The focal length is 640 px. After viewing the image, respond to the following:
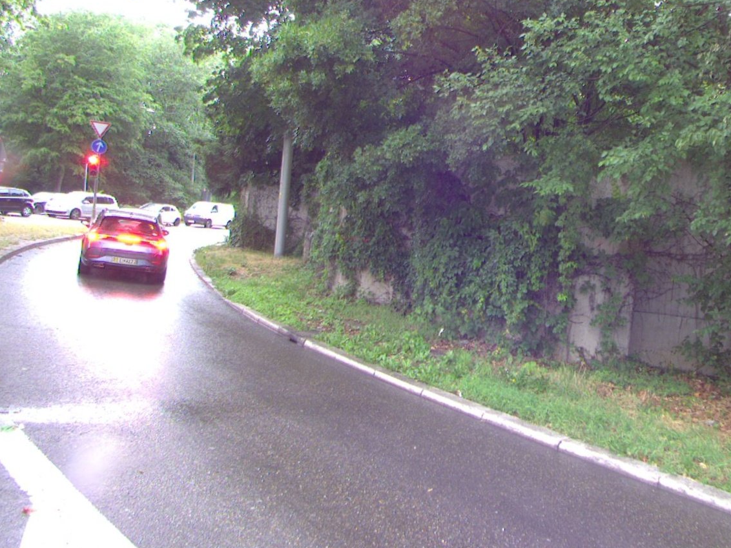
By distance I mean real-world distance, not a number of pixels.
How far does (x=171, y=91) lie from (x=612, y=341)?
2681 inches

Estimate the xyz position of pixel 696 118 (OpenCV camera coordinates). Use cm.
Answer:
(302, -137, 543)

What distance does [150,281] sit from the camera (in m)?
15.3

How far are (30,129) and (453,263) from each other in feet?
191

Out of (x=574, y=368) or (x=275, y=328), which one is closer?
(x=574, y=368)

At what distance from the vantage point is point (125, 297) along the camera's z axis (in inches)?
482

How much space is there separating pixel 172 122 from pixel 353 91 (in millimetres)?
61140

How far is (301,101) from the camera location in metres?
10.2

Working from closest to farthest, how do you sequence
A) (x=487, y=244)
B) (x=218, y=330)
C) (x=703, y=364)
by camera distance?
(x=703, y=364), (x=487, y=244), (x=218, y=330)

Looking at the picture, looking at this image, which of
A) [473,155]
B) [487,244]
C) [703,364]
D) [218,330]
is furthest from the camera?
[218,330]

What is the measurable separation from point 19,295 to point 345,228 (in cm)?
611

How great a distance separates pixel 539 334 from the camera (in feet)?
30.6

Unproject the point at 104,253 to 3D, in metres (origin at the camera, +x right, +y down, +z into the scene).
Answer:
(-5.33, -0.42, 14.11)

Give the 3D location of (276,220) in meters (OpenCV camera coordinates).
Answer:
(-3.43, -2.04, 25.77)

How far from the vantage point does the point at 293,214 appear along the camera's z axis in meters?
25.5

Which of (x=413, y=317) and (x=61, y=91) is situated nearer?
(x=413, y=317)

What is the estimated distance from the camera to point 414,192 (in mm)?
9815

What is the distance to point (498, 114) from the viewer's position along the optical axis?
7.84 m

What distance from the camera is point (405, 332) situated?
9717 millimetres

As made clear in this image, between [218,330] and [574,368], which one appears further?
[218,330]

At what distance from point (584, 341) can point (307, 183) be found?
14194 millimetres

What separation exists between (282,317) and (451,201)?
12.1ft

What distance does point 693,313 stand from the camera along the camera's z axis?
9.48 m
